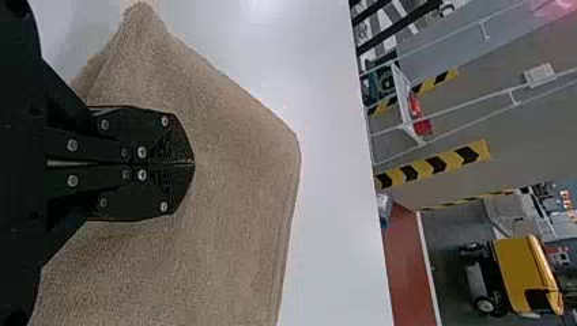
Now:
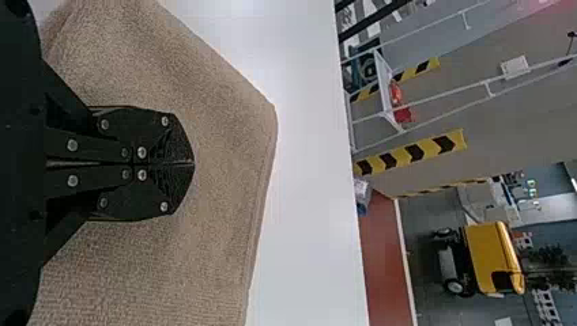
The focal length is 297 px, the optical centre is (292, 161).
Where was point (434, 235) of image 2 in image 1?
[461, 250]
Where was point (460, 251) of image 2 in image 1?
[489, 267]
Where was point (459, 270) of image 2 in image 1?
[489, 288]
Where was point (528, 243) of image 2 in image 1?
[565, 259]
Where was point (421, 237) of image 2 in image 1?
[446, 251]
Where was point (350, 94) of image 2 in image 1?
[367, 107]
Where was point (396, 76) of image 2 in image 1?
[414, 88]
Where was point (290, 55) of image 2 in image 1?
[312, 73]
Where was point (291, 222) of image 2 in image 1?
[318, 236]
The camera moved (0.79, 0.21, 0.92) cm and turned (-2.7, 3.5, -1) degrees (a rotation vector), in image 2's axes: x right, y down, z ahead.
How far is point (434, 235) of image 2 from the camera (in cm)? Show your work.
In image 1: (461, 250)
Lens distortion: small
With the camera's turn undone = (461, 250) rotated by (2.7, -3.5, 1) degrees = (434, 235)
Disparity in x = 434 - 434 = 0 px, too small to triangulate
Estimated depth ≈ 372.2 cm
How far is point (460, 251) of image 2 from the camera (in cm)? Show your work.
In image 1: (489, 267)
Lens distortion: small
With the camera's turn undone = (489, 267) rotated by (2.7, -3.5, 1) degrees = (459, 251)
Disparity in x = 459 - 460 = -1 px, too small to triangulate
Estimated depth ≈ 353.0 cm
